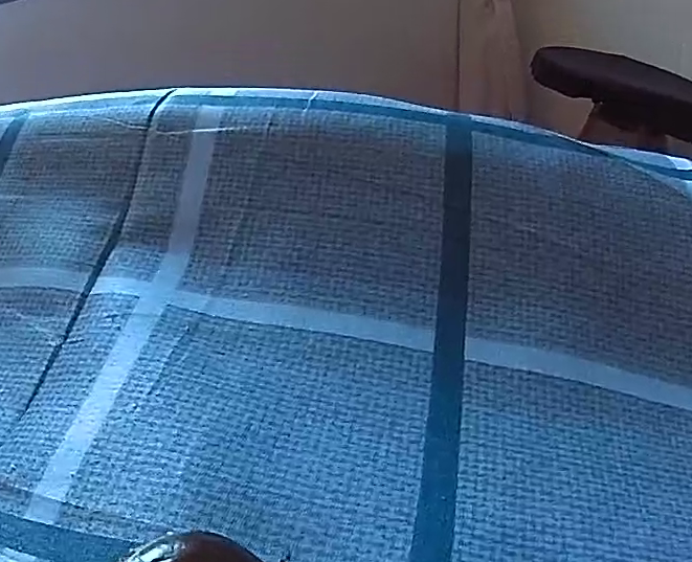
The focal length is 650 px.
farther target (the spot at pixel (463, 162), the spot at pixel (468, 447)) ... The spot at pixel (463, 162)
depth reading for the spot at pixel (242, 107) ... 27.1 cm
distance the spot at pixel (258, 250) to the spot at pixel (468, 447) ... 10.7 cm
